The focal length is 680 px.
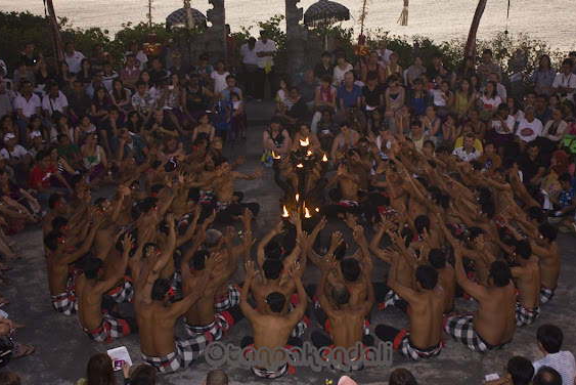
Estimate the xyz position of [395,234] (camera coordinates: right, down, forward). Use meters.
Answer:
(1.38, 0.54, 8.70)

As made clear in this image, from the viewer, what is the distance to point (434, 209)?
1026cm

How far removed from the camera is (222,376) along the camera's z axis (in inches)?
245

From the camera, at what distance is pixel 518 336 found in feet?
28.2

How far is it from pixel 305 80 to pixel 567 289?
27.9 feet

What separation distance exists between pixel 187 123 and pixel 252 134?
179cm

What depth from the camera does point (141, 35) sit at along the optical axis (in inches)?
870

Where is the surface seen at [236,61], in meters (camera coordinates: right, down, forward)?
(-1.41, -3.59, 18.81)

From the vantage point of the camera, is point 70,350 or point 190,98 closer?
point 70,350

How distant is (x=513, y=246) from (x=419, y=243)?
1.41 metres

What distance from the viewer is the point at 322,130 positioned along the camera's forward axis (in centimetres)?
1471

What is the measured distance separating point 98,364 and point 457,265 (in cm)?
432

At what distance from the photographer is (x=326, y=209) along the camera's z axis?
11979 mm

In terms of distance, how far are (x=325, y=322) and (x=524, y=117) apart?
25.1 feet

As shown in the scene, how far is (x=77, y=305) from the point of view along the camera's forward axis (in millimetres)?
9363

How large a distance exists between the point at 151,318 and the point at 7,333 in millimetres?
1752

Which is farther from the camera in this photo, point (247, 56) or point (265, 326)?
point (247, 56)

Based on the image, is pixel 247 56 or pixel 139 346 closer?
pixel 139 346

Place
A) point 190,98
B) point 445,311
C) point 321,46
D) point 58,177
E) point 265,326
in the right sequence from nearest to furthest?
point 265,326, point 445,311, point 58,177, point 190,98, point 321,46

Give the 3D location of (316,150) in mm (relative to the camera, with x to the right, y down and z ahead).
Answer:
(547, -810, 12993)

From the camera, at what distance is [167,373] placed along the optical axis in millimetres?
8054

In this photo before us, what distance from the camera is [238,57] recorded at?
18.8 metres

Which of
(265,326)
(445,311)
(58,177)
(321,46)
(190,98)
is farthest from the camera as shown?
(321,46)
